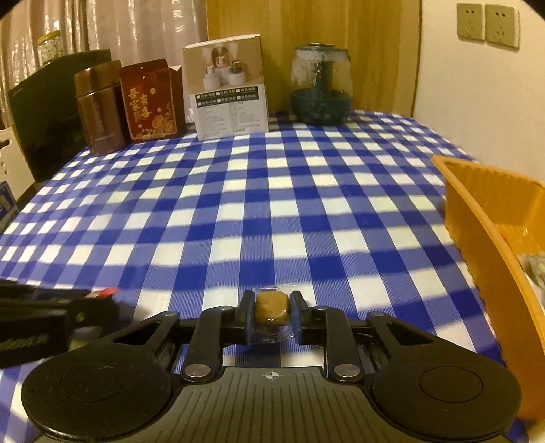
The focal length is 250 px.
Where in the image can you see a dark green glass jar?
(320, 88)

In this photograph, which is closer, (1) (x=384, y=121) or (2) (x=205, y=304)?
(2) (x=205, y=304)

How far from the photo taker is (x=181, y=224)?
0.818ft

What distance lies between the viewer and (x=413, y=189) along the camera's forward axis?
28.1 cm

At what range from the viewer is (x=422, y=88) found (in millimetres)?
481

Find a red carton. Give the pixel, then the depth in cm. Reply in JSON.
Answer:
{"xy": [150, 102], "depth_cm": 40.5}

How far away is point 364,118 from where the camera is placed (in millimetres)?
514

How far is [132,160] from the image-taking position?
1.291 ft

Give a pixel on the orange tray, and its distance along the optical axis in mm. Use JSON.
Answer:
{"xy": [477, 218], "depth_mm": 136}

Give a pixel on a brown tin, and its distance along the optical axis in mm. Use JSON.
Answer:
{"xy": [99, 109], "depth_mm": 382}

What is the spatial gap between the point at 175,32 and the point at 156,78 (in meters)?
1.01

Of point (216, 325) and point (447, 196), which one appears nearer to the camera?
point (216, 325)

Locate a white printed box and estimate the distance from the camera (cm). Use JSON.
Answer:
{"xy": [228, 88], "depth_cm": 37.9}

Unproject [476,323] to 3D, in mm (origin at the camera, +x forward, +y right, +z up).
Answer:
(138, 158, -68)

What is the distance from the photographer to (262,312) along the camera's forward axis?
0.12 meters

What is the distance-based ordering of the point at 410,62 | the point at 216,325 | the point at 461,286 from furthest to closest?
the point at 410,62
the point at 461,286
the point at 216,325

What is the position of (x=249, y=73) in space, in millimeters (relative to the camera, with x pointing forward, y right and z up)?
(363, -32, 269)

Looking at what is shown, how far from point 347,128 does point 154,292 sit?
1.448 ft

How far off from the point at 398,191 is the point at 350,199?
0.229ft

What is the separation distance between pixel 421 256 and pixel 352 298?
0.274 feet

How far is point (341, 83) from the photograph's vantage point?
16.16 inches

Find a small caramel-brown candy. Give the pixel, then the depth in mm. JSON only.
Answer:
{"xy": [271, 307], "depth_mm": 122}

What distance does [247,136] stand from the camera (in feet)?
1.41
